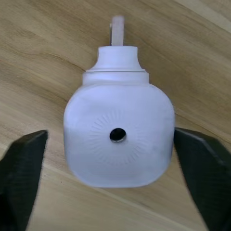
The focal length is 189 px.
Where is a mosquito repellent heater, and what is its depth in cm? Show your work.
Pixel: (118, 138)
Opposite edges: (118, 16), (118, 186)
Apparent size = 186 − 16 = 170 px
Physical size ≈ 8.5 cm
Depth = focal length × physical size ÷ apparent size = 189 × 8.5 ÷ 170 = 9.4 cm
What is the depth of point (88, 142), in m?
0.09
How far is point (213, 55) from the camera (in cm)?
11.4
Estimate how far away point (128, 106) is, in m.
0.09
